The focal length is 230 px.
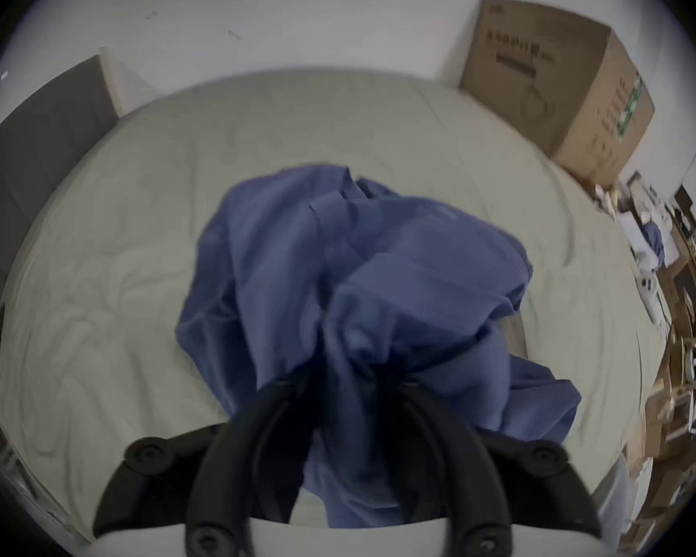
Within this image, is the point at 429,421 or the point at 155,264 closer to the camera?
the point at 429,421

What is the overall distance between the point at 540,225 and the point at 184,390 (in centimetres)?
54.2

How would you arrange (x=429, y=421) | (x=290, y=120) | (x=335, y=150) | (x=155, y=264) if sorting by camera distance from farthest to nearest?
(x=290, y=120) > (x=335, y=150) > (x=155, y=264) > (x=429, y=421)

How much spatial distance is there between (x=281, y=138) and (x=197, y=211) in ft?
0.71

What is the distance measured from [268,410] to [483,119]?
3.155 feet

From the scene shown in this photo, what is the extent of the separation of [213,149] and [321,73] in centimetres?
62.1

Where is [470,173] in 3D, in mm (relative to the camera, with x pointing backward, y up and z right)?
(-361, 194, 228)

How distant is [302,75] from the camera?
62.2 cm

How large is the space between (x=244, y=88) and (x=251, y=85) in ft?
0.13

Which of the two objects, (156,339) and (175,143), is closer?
(156,339)

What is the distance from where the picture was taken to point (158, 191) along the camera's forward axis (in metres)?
0.27

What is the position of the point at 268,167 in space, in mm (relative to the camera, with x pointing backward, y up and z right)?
(-307, 167, -120)

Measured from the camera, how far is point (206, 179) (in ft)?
0.94

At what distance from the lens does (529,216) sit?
12.59 inches

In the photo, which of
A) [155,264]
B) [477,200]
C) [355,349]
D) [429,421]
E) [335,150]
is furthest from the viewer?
[335,150]

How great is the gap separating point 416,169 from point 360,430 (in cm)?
36.6

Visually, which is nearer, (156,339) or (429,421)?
(429,421)

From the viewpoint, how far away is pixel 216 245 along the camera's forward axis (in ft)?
0.50

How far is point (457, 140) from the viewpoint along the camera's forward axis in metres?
0.44

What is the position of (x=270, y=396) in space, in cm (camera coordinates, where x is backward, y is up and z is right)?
(-7.5, -4.4, -2.9)

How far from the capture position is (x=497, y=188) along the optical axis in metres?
0.35

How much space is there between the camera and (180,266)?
0.21 m

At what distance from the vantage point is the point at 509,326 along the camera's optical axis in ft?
0.67
